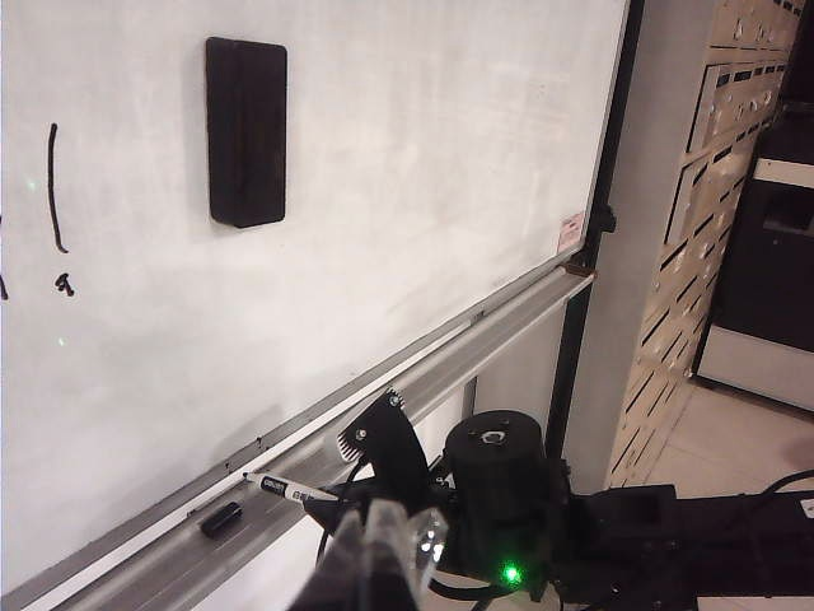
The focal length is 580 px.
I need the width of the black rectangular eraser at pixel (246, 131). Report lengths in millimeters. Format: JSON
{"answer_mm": 53}
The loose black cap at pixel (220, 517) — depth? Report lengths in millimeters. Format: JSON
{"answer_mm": 494}
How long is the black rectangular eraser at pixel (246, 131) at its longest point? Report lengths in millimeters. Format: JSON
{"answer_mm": 123}
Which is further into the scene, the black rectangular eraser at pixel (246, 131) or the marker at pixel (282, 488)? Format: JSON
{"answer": "marker"}
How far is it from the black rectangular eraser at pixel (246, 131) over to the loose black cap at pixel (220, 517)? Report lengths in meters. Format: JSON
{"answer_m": 0.319}
